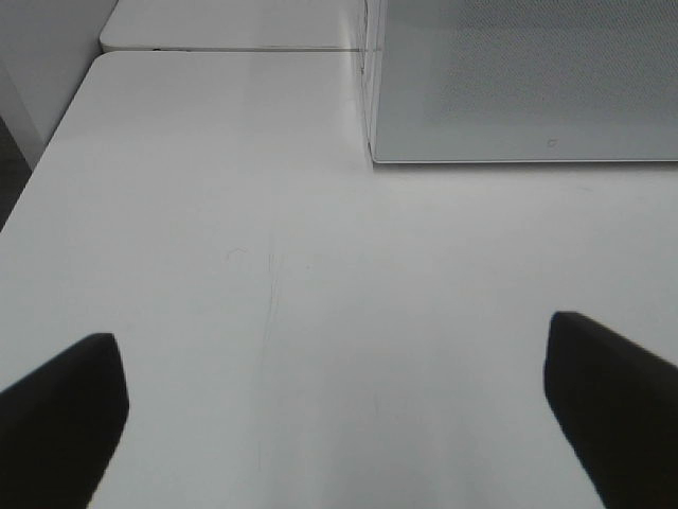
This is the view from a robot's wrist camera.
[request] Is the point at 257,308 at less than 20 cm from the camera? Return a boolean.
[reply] false
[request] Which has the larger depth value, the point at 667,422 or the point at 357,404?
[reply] the point at 357,404
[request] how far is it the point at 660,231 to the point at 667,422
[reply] about 49.0 cm
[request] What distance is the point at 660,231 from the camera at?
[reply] about 50.0 cm
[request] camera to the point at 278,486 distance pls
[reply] about 34.3 cm
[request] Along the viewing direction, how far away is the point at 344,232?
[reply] about 49.4 cm
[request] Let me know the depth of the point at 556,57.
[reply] about 45.7 cm
